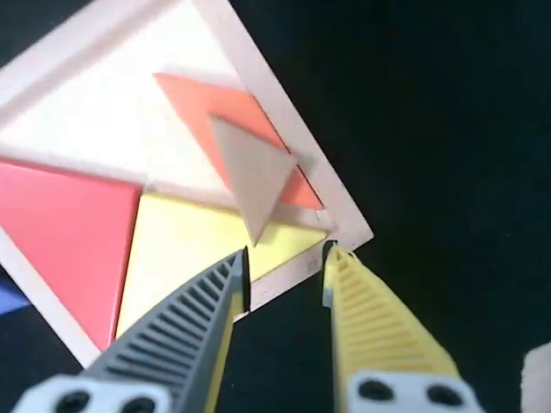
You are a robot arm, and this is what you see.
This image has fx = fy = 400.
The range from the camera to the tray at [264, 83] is 5 inches.
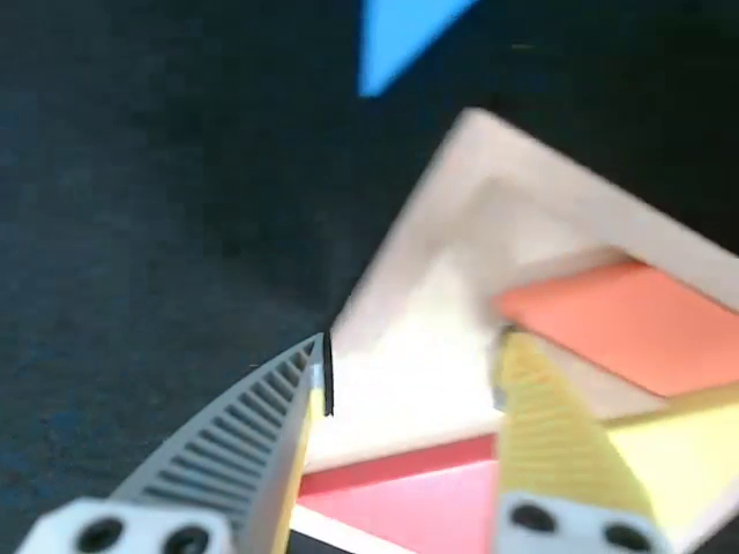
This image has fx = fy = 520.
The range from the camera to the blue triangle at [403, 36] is 4 inches.
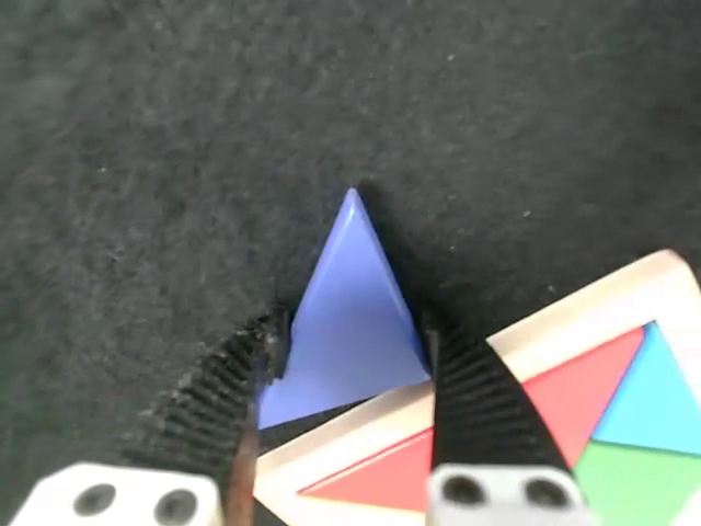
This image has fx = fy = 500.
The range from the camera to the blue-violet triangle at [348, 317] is 4 inches.
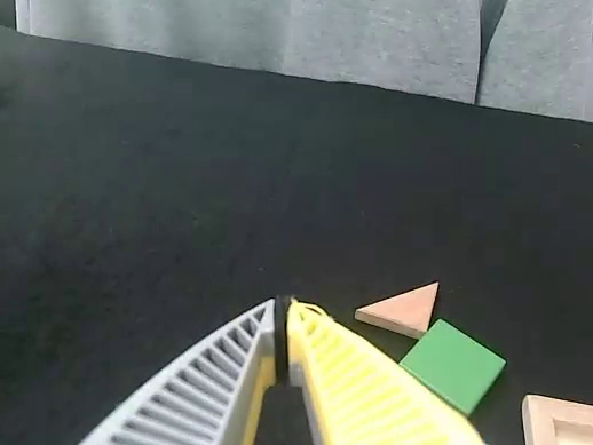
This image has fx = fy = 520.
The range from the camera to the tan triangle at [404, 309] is 10 inches.
